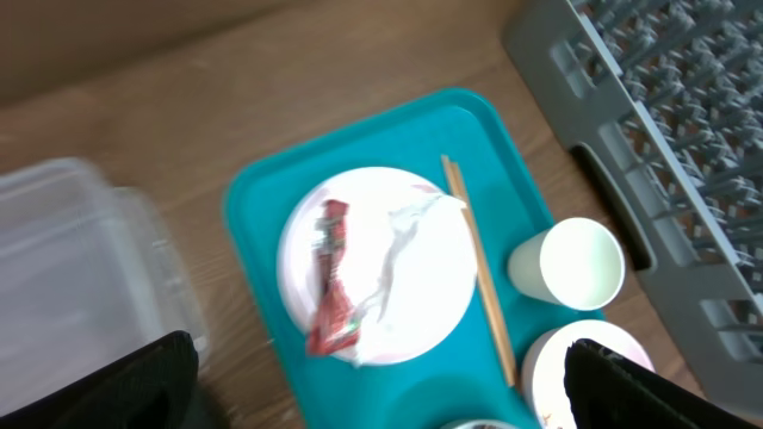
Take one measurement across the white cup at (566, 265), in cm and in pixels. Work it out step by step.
Real size ~ 7.5 cm
Edge pixels: (557, 303), (579, 219)
Apparent size = sqrt((579 - 557)**2 + (303 - 219)**2) = 87 px
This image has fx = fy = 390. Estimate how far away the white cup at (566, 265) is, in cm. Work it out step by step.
Depth = focal length * real size / apparent size = 390 * 7.5 / 87 = 33.6 cm
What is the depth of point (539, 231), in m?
0.412
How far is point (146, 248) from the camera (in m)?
0.357
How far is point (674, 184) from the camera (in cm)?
34.1
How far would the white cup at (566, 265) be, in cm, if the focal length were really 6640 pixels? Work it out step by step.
Depth = focal length * real size / apparent size = 6640 * 7.5 / 87 = 572.4 cm
